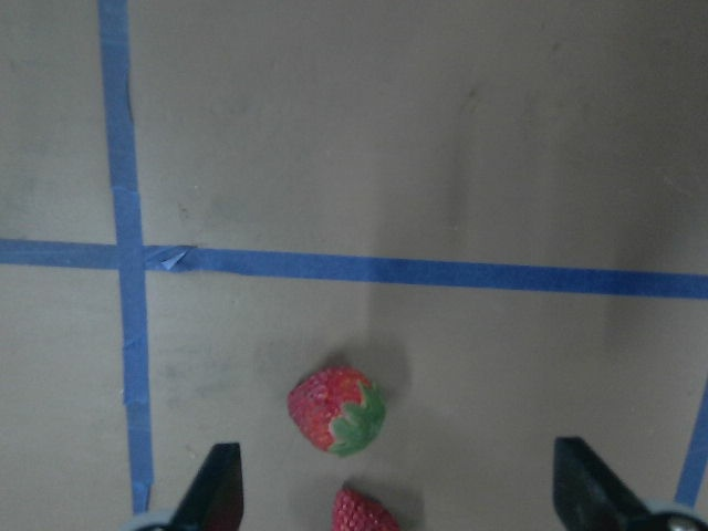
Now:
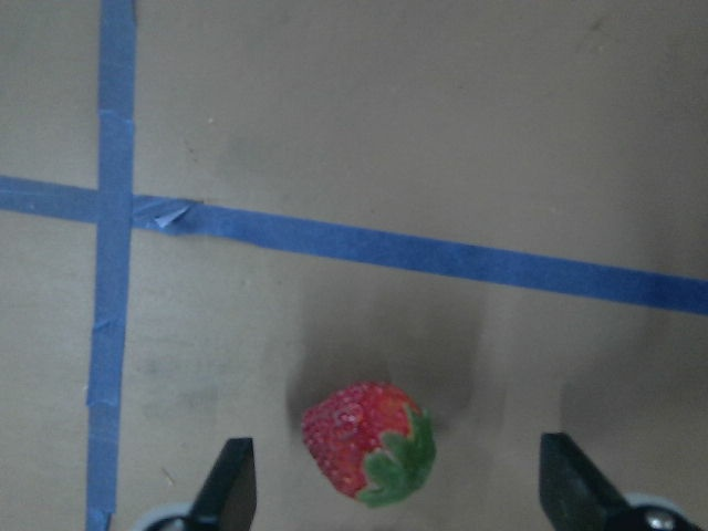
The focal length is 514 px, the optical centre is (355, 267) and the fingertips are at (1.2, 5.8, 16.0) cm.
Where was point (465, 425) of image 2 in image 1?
[409, 390]
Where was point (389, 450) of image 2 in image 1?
[348, 416]
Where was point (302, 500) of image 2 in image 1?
[295, 457]
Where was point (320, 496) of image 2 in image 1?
[307, 452]
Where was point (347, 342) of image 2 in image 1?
[315, 338]
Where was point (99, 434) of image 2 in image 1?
[135, 425]
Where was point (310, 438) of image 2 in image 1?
[293, 412]
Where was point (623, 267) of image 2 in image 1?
[511, 263]
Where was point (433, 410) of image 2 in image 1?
[385, 383]
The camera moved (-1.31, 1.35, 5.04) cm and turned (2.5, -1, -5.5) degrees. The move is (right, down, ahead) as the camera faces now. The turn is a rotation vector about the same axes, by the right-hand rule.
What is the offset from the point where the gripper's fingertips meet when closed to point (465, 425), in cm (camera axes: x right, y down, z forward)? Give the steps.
Match in image 1: (409, 390)
Lens distortion: small
Without the rotation = (409, 390) rotated by (-2.5, 1, 5.5) degrees = (405, 419)
Disparity in x = 405 - 465 = -60 px
Pixels from centre = 405 - 355 = 50 px
Depth = (focal length × move right - pixels from centre × move ahead) / disparity = (514 × (-1.31) - 50 × 5.04) / (-60) = (-673.34 - 252) / (-60) = -925.34 / (-60) = 15.4 cm
Right of the camera = (x - centre x) × depth / focal length = (465 - 355) × 15.4 / 514 = 3.3 cm
Down from the camera = (y - centre y) × depth / focal length = (425 - 267) × 15.4 / 514 = 4.7 cm
Offset = (right, down, depth) - fingertips = (3.3, 4.7, 15.4) - (1.2, 5.8, 16.0) = (2.1, -1.1, -0.6) cm
If I closed now, would that point be between the fingertips? maybe
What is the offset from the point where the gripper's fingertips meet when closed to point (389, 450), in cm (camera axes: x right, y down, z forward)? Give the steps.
Match in image 1: (348, 416)
Lens distortion: small
Without the rotation = (348, 416) rotated by (-2.5, 1, 5.5) degrees = (341, 440)
Disparity in x = 341 - 389 = -48 px
Pixels from centre = 341 - 355 = -14 px
Depth = (focal length × move right - pixels from centre × move ahead) / disparity = (514 × (-1.31) - (-14) × 5.04) / (-48) = (-673.34 - (-70.56)) / (-48) = -602.78 / (-48) = 12.6 cm
Right of the camera = (x - centre x) × depth / focal length = (389 - 355) × 12.6 / 514 = 0.8 cm
Down from the camera = (y - centre y) × depth / focal length = (450 - 267) × 12.6 / 514 = 4.5 cm
Offset = (right, down, depth) - fingertips = (0.8, 4.5, 12.6) - (1.2, 5.8, 16.0) = (-0.4, -1.3, -3.4) cm
If I closed now, would that point be between the fingertips? maybe
